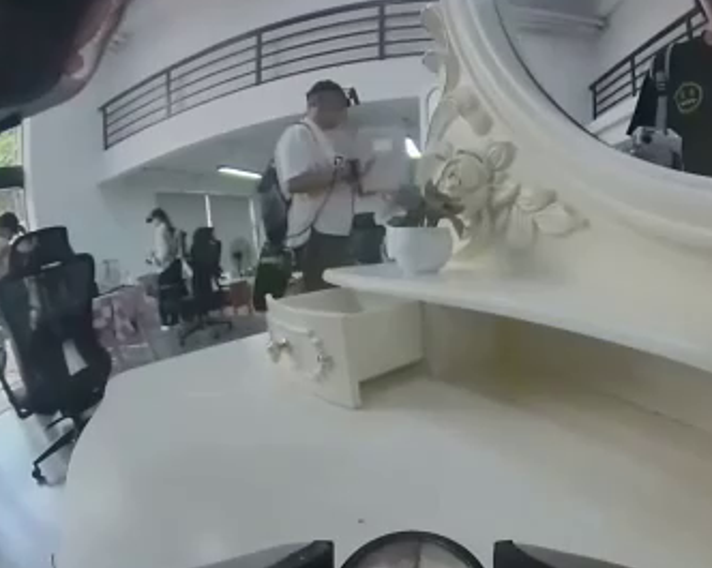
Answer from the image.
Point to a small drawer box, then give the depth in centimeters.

(352, 339), 24.0 centimetres

